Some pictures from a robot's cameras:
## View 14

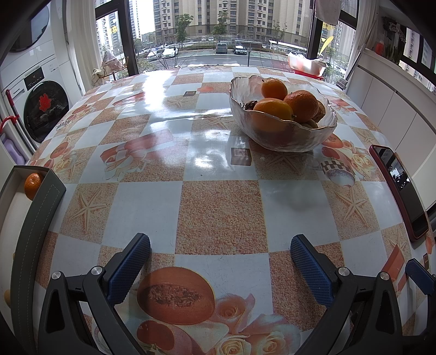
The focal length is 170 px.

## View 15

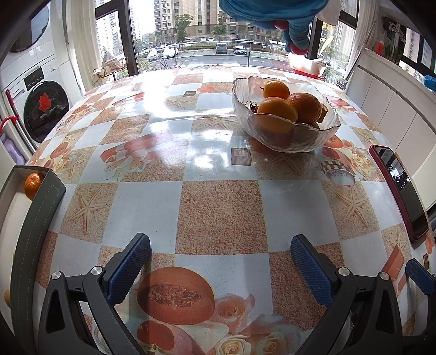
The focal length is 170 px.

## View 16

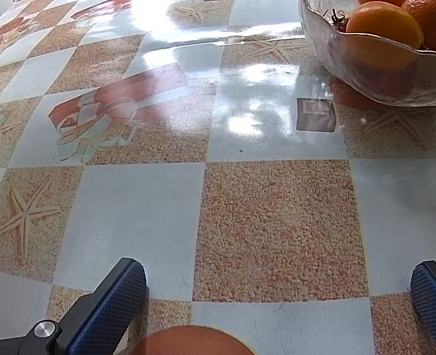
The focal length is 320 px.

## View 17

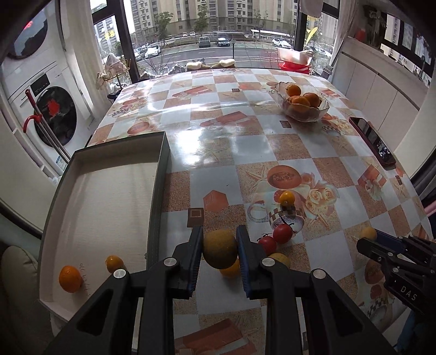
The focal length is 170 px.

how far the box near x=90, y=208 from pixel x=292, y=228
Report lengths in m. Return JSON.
{"answer_m": 0.295}
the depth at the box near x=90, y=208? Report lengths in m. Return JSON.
{"answer_m": 0.207}
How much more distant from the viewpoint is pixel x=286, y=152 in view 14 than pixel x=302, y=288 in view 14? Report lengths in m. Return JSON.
{"answer_m": 0.078}
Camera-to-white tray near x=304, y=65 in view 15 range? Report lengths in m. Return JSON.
{"answer_m": 0.970}
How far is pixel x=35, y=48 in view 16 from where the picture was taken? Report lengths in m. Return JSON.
{"answer_m": 0.260}
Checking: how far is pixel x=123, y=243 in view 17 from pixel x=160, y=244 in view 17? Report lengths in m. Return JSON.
{"answer_m": 0.052}
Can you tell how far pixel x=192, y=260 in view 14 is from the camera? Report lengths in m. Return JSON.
{"answer_m": 0.105}
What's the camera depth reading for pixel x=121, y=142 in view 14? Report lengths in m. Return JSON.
{"answer_m": 0.181}
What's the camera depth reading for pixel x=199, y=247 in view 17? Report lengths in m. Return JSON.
{"answer_m": 0.099}
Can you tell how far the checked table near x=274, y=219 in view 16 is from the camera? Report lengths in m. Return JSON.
{"answer_m": 0.126}
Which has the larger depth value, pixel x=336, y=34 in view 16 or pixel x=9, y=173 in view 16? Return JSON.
{"answer": "pixel x=9, y=173 in view 16"}
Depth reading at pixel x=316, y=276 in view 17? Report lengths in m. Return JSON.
{"answer_m": 0.061}
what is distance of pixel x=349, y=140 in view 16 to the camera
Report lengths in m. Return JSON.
{"answer_m": 0.143}
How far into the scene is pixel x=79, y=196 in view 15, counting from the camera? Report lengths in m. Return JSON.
{"answer_m": 0.133}
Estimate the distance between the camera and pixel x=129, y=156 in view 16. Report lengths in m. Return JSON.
{"answer_m": 0.157}
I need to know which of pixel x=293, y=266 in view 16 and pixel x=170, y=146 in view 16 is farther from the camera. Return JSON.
{"answer": "pixel x=170, y=146 in view 16"}
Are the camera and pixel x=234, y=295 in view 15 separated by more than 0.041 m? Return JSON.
{"answer": true}
